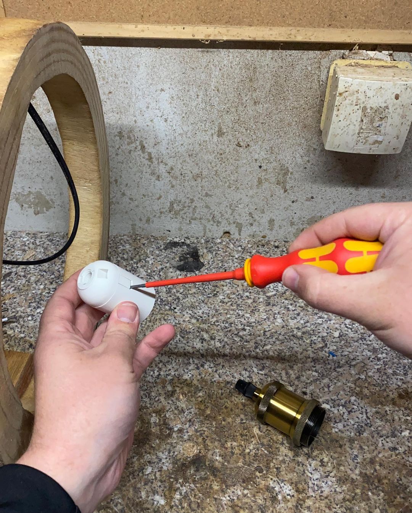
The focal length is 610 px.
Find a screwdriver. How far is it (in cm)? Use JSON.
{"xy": [276, 265], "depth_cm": 41.9}
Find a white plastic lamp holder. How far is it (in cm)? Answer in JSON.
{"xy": [113, 287], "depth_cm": 45.5}
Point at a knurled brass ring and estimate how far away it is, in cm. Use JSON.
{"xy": [303, 421], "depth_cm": 51.1}
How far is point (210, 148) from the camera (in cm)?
65.9
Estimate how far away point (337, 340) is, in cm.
62.1
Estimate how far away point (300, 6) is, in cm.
56.9
